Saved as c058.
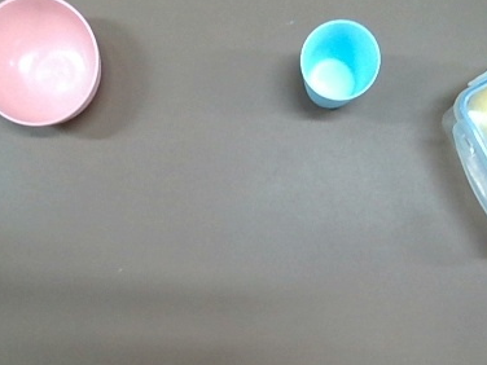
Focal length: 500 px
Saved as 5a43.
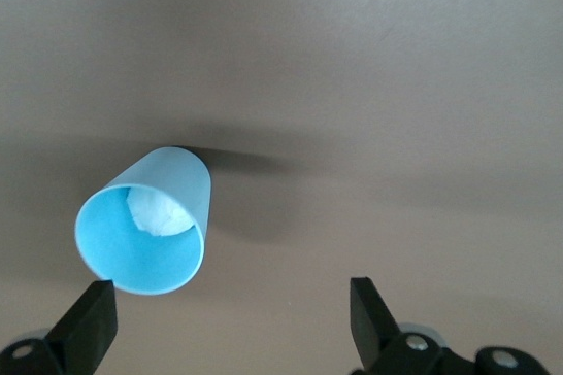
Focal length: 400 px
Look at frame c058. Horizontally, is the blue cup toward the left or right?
right
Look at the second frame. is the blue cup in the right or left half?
left
